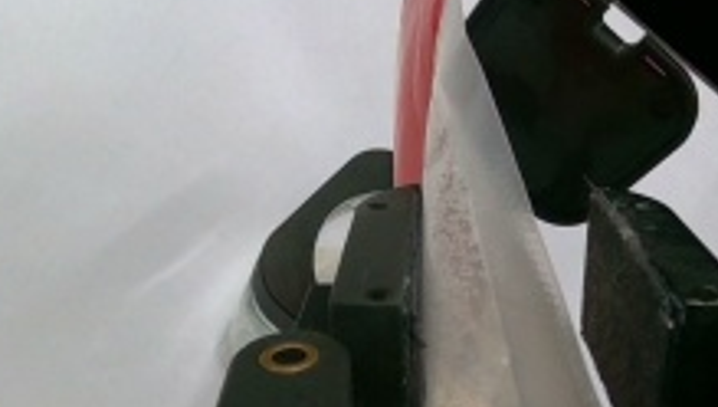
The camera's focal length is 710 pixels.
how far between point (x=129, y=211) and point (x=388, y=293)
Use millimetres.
Around 232 millimetres.
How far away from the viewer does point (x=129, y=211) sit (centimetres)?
Around 29.4 centimetres.
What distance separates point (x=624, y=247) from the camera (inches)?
Around 3.5 inches.
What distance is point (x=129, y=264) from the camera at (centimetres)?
Around 28.4 centimetres.
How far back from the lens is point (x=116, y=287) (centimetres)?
Around 27.8 centimetres.
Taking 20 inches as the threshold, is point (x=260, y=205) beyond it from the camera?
No.
